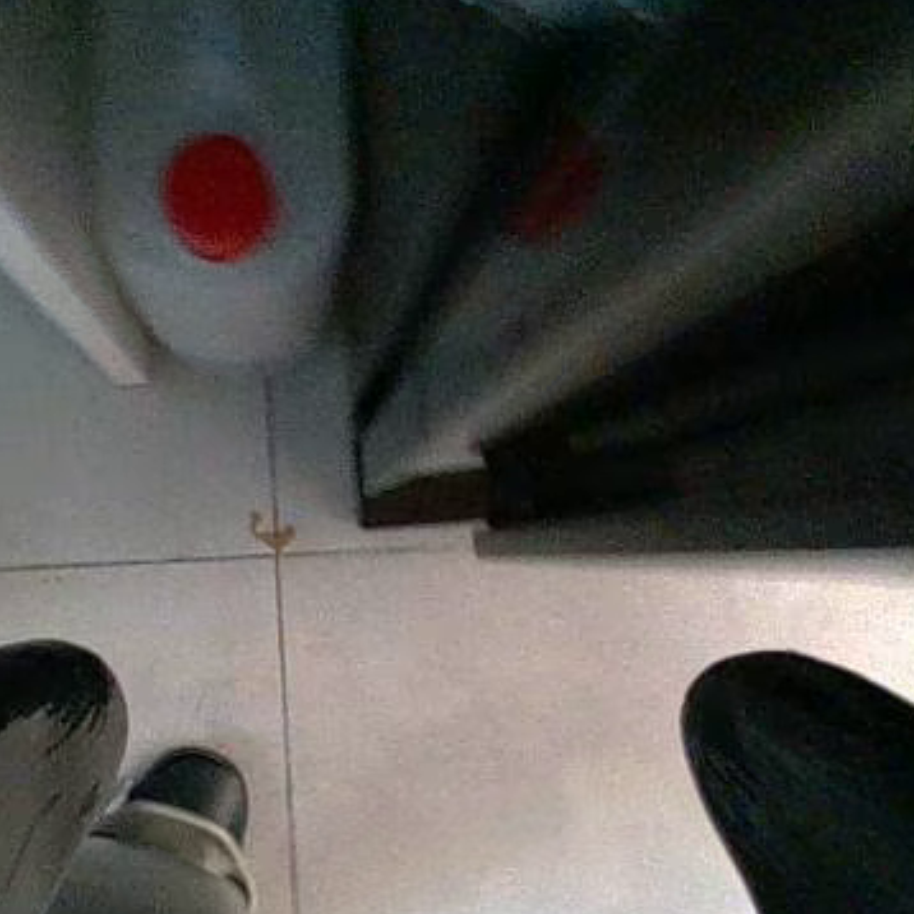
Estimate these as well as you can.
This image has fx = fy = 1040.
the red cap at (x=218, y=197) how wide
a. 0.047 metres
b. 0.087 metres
a. 0.047 metres
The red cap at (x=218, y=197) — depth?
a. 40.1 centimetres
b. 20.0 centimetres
a. 40.1 centimetres
